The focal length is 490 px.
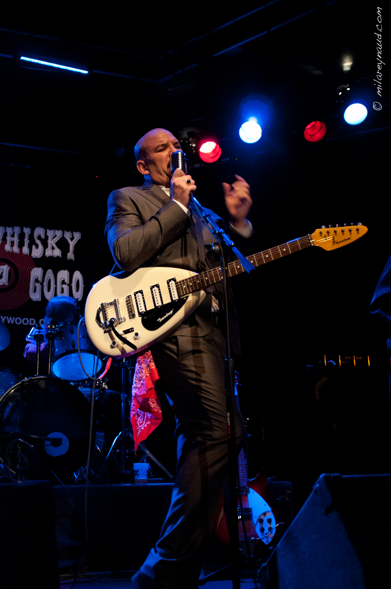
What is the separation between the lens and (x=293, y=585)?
1652 millimetres

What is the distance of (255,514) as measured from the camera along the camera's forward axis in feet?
12.1

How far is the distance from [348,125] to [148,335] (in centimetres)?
454

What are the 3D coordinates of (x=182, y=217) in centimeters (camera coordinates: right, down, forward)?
(-6, -37, 235)

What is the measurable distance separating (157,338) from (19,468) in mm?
2449

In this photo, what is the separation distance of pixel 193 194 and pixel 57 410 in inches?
110

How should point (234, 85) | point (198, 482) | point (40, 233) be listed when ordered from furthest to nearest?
point (40, 233), point (234, 85), point (198, 482)

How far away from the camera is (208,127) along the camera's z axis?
241 inches

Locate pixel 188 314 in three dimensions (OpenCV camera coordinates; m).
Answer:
(-0.03, 0.10, 2.34)

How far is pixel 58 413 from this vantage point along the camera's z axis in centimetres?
442

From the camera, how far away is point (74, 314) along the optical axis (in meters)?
5.51

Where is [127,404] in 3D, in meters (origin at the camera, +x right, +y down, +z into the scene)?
(-0.80, 1.29, 5.72)

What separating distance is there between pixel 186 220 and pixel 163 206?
0.24 meters

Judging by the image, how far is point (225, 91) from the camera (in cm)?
592

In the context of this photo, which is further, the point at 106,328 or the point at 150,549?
the point at 150,549

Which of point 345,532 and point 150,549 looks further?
point 150,549

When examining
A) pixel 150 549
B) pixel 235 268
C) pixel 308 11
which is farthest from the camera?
pixel 308 11

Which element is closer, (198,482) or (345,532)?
(345,532)

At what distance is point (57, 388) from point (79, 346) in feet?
6.95

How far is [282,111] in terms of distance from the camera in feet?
19.4

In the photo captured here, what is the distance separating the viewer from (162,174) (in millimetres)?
2818

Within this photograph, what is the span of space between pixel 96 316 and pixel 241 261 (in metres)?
0.81

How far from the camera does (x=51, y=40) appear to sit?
5168 millimetres
